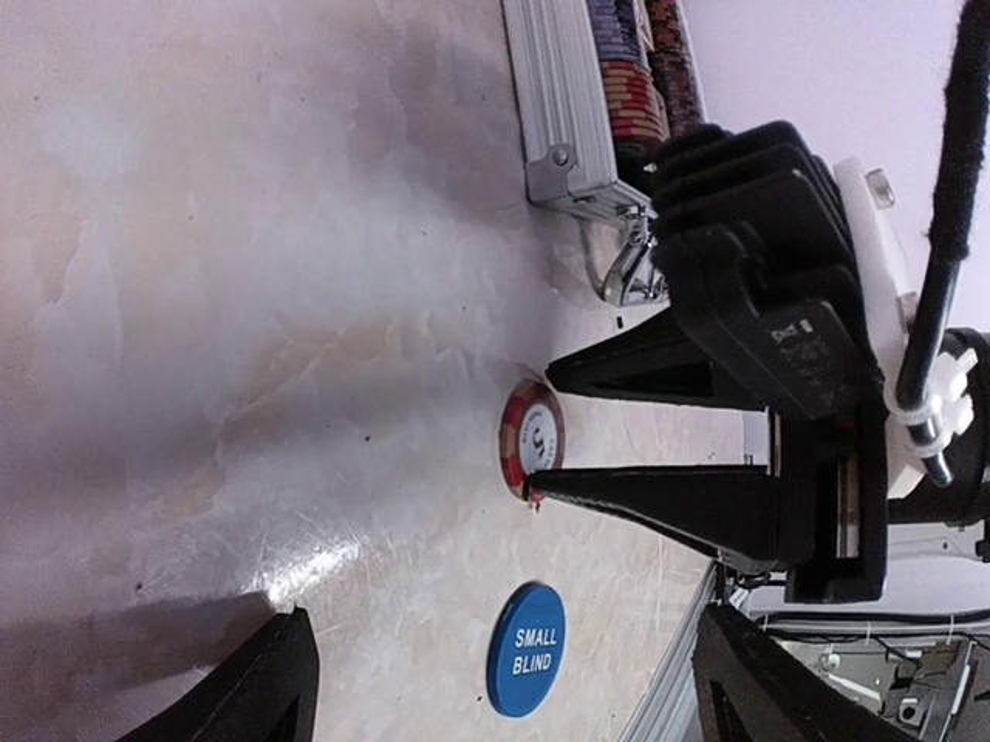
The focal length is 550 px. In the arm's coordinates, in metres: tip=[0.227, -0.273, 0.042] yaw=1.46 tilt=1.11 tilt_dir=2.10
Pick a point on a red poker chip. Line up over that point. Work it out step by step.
Red poker chip: pixel (531, 432)
Where the gripper would land: (363, 608)
Error right in the picture ≈ 0.073 m
Error up in the picture ≈ 0.039 m
Picture right, in the arm's axes = (cos(yaw), sin(yaw)) = (cos(1.46), sin(1.46)) = (0.111, 0.994)
Picture up, in the arm's axes = (-sin(yaw), cos(yaw)) = (-0.994, 0.111)
Move = error right × picture right + error up × picture up = 0.073 × (0.111, 0.994) + 0.039 × (-0.994, 0.111) = (-0.031, 0.077) m
New position = tip + move = (0.227, -0.273) + (-0.031, 0.077) = (0.196, -0.196) m
Length of the move = √((-0.031)² + 0.077²) = 0.083 m
Lined up already (within 0.02 m)? 0.083 ≥ 0.02, so no
